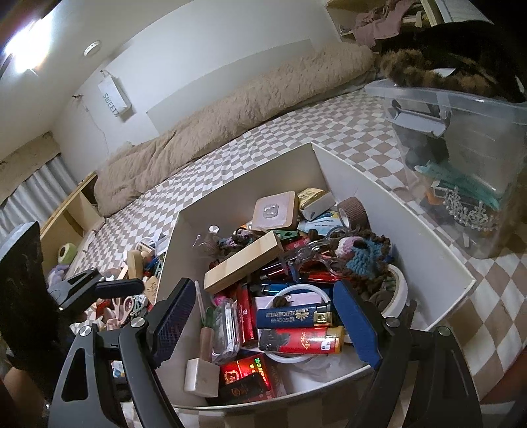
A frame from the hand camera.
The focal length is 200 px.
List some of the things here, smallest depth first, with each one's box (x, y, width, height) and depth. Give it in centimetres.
white box: [184, 358, 36, 39]; 15.3 cm
blue lighter: [256, 303, 77, 26]; 15.8 cm
red lighter: [236, 284, 22, 64]; 18.5 cm
brown tape roll: [337, 197, 31, 32]; 23.6 cm
wooden block: [204, 231, 79, 63]; 24.8 cm
white box: [157, 144, 318, 269]; 26.9 cm
wooden block: [137, 242, 18, 14]; 49.1 cm
beige quilt: [95, 43, 279, 174]; 96.8 cm

